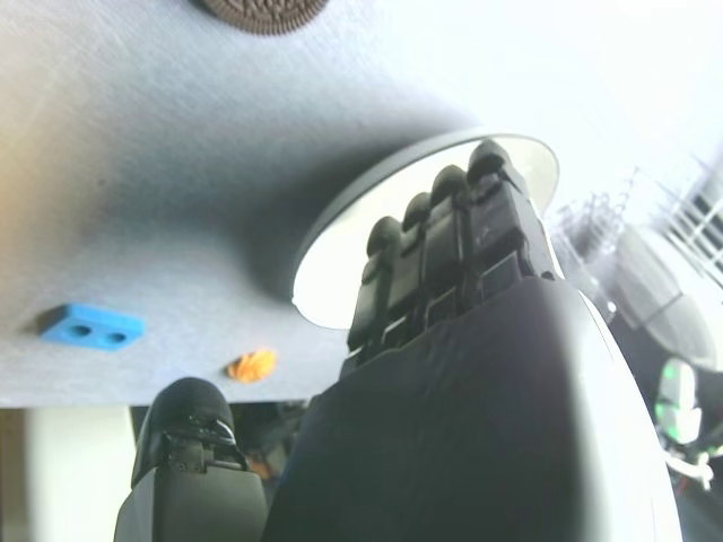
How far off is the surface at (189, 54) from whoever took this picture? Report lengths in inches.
4.7 in
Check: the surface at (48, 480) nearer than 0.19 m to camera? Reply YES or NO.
NO
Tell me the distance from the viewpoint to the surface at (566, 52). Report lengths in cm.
20.1 cm
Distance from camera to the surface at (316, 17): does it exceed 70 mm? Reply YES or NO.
YES
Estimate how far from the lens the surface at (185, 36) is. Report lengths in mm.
115 mm
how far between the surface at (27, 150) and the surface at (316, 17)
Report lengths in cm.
10.7 cm
